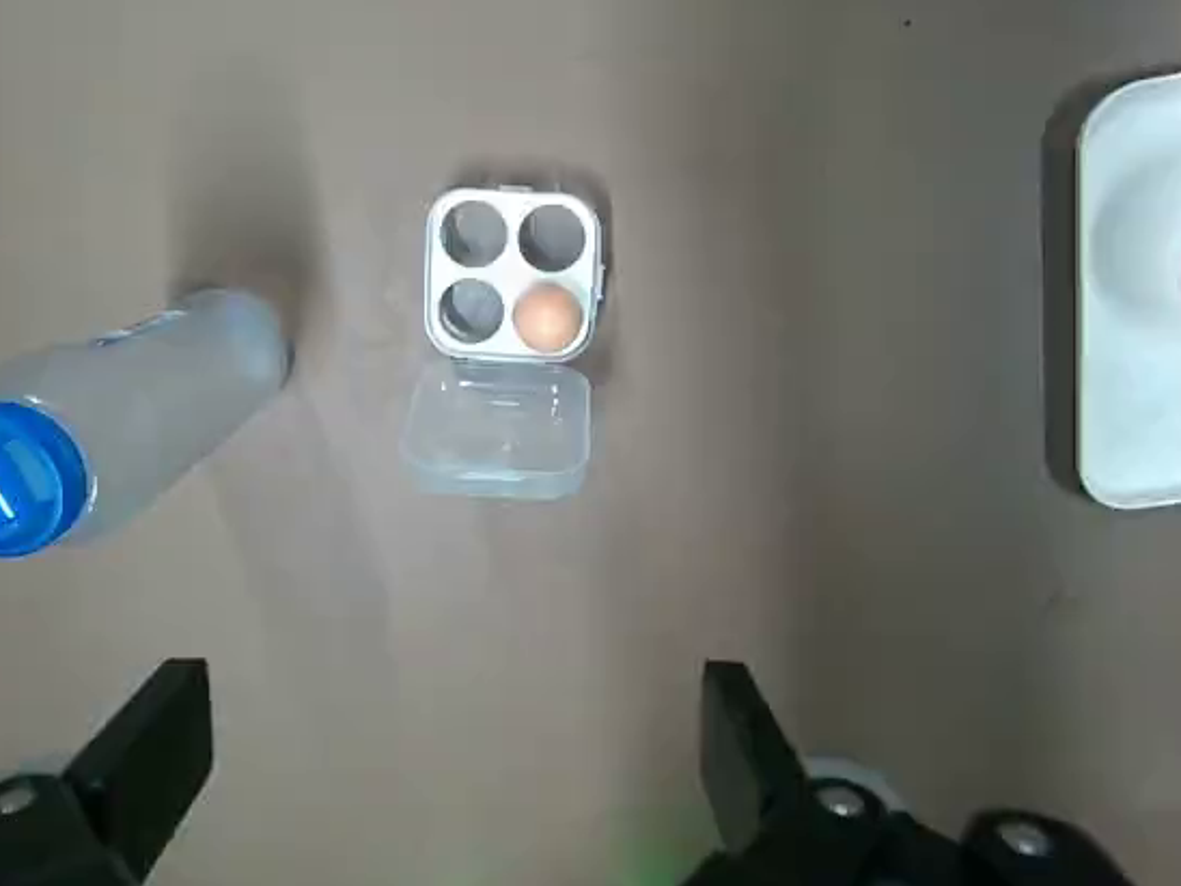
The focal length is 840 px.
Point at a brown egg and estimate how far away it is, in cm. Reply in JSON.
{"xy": [548, 315], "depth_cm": 49.6}
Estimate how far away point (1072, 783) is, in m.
0.603
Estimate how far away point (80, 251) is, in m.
0.553
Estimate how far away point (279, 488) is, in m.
0.587
